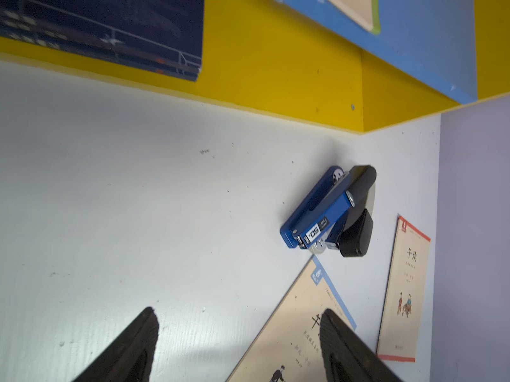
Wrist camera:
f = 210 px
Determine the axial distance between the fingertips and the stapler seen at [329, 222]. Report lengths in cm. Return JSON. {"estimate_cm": 16.6}
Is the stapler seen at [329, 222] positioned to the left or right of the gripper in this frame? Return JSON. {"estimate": "right"}
